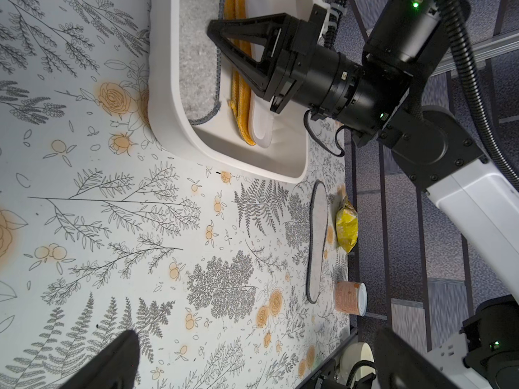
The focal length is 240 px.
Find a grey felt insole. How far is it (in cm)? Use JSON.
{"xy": [320, 201], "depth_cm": 58.8}
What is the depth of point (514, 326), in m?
0.260
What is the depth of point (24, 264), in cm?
17.0
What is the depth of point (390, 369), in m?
0.080
